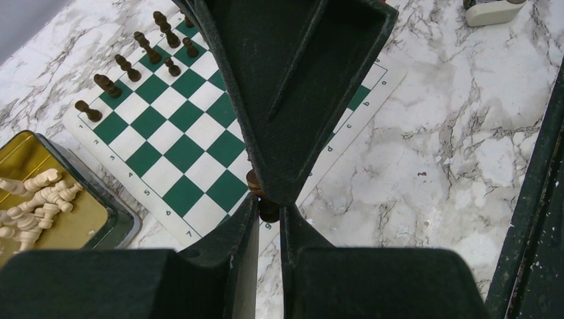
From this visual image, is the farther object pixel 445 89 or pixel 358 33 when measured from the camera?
pixel 445 89

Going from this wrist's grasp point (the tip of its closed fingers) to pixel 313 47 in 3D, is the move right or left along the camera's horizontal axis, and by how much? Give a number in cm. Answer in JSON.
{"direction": "right", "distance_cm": 1.8}

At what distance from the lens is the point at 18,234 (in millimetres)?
321

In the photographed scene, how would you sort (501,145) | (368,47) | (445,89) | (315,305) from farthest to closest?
(445,89) > (501,145) > (368,47) > (315,305)

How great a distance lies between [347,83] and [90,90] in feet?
1.41

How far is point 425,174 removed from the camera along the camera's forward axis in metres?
0.31

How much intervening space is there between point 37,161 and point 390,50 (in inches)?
18.68

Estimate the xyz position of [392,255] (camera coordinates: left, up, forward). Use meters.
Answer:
(-0.013, -0.011, 0.034)

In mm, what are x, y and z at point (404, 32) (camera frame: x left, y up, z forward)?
(-160, 174, 383)

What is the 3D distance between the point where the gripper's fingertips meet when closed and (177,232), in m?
0.21

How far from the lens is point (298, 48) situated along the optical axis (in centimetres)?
10.3

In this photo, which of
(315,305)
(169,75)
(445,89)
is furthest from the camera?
(169,75)

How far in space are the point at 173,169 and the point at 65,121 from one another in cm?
18.5

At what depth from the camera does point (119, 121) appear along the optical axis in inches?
14.93

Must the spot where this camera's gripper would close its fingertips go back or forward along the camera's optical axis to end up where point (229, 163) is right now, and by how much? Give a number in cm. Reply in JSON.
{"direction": "forward", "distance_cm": 19.0}

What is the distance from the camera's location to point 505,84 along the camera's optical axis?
33.9 centimetres

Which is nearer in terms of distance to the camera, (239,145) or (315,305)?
(315,305)

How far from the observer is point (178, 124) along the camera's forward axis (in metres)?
0.37

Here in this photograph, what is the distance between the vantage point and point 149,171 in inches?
13.64

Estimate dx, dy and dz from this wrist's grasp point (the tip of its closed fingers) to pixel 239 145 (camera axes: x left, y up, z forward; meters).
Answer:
(0.047, 0.039, 0.197)

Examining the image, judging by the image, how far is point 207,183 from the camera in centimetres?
33.3

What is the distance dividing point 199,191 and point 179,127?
91mm

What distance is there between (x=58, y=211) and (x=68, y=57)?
0.819 feet

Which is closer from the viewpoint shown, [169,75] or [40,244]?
[40,244]

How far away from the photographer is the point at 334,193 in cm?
31.4

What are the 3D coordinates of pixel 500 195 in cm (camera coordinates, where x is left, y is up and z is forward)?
(-22.3, -3.3, 29.4)

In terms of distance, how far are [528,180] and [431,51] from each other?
0.19 metres
